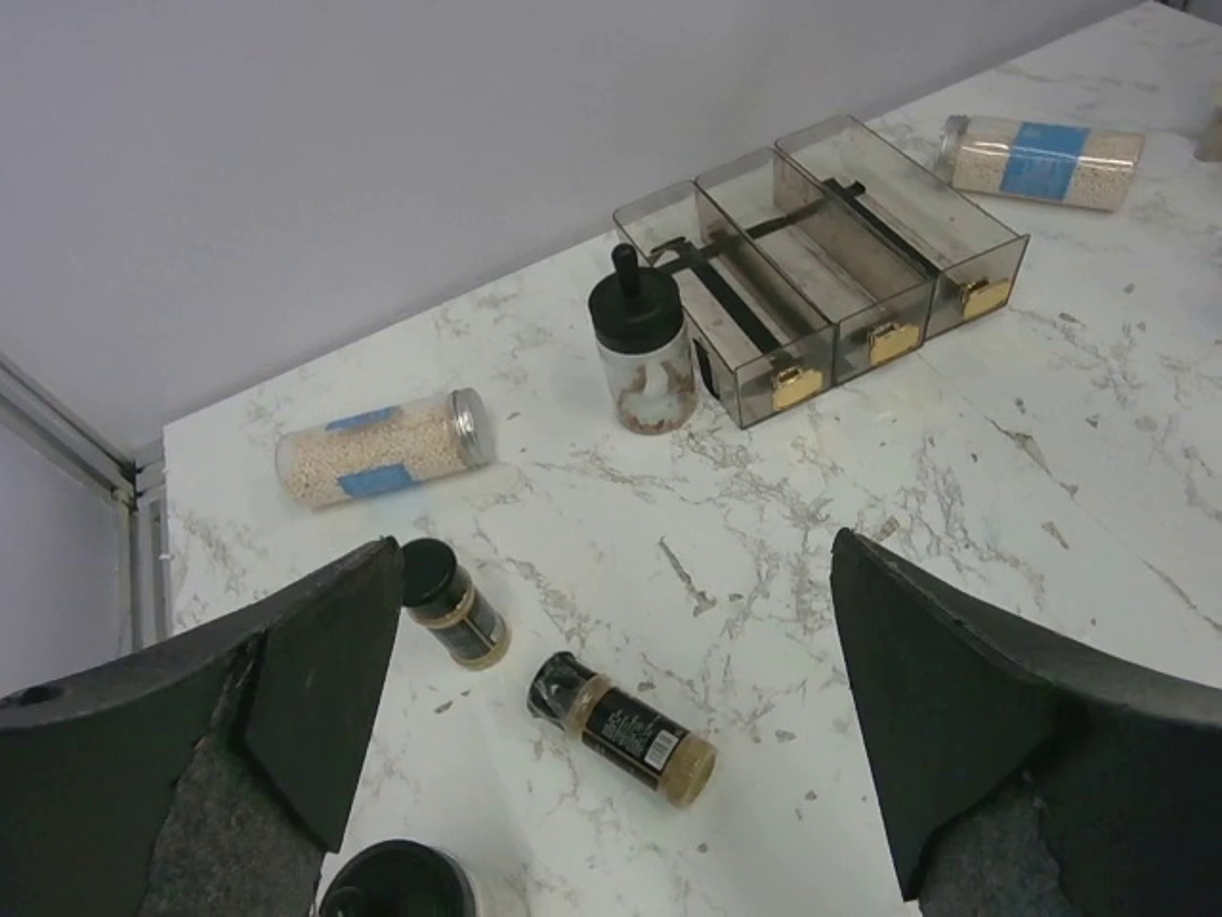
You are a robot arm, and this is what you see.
The span of the black-lidded jar at 443,600 from edge to edge is 4 cm.
Measured point to point, the brown spice bottle at 569,696 and the black-lidded jar at 443,600 are 9 cm apart.
The physical width of the brown spice bottle at 569,696 comes out to 3 cm.
The overall length of the brown spice bottle at 569,696 works out to 11 cm.
As far as I can tell, the black-lidded jar at 443,600 is 41 cm from the camera.
